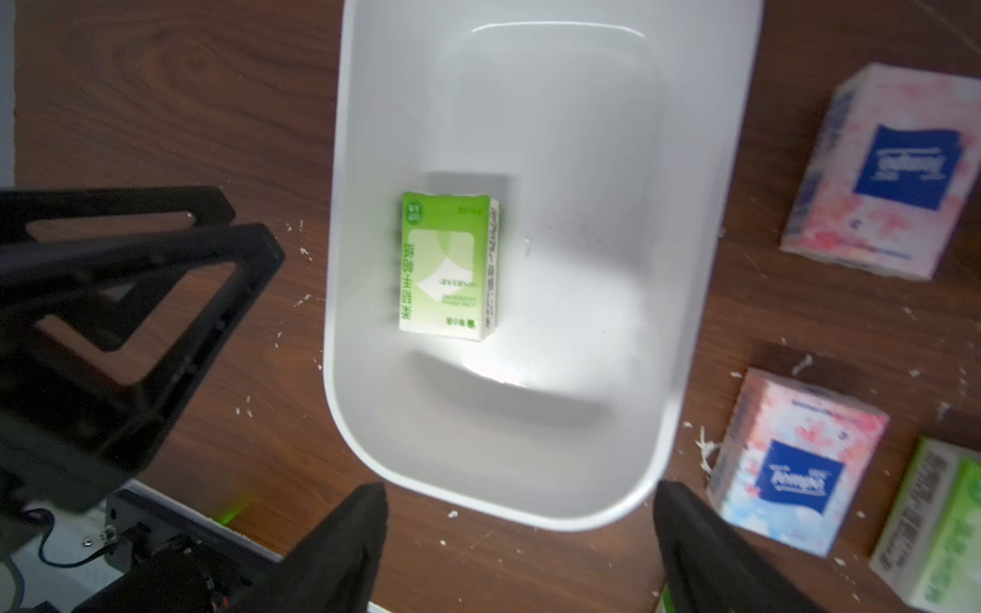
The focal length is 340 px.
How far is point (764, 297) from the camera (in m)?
0.19
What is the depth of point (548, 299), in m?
0.21
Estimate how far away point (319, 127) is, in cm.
23.4
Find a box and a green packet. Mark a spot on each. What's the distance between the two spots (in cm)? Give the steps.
Box: at (802, 435), depth ≈ 16.6 cm
Green packet: at (447, 297), depth ≈ 19.2 cm
Gap in the image plane ≈ 18.6 cm
Depth gap = 19.2 − 16.6 = 2.6 cm
Total distance = √(gap in the image plane² + depth gap²) = √(18.6² + 2.6²) = 18.8 cm
